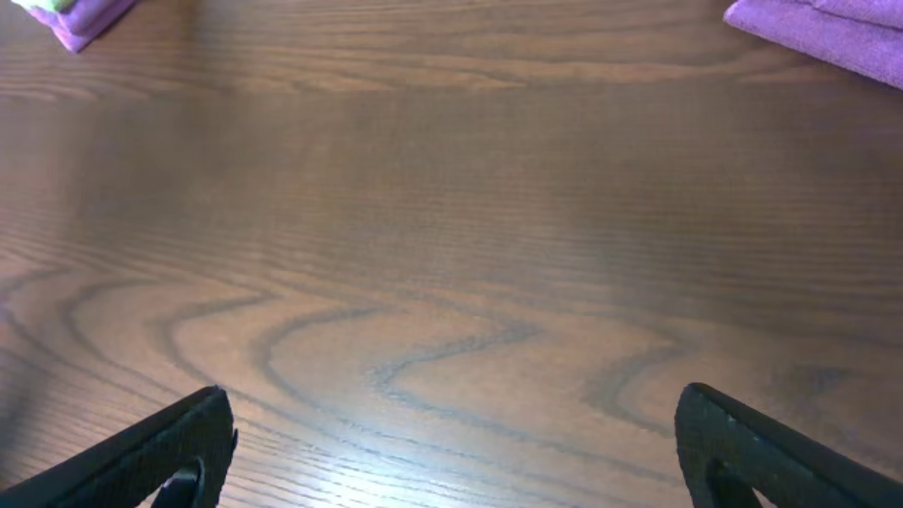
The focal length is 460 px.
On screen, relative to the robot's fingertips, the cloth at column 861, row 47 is higher.
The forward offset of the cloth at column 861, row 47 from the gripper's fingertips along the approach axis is 9 inches.
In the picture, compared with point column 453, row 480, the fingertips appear higher.
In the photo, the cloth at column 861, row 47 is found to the right of the gripper.
